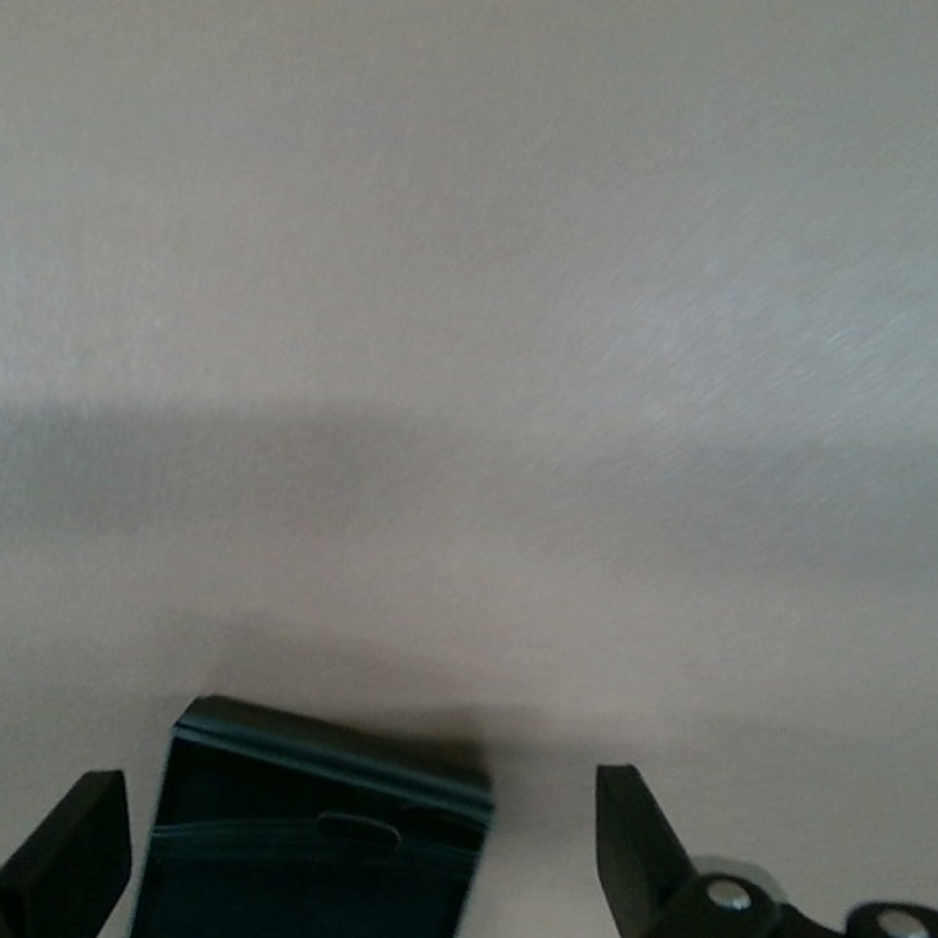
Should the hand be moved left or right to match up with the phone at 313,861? Left
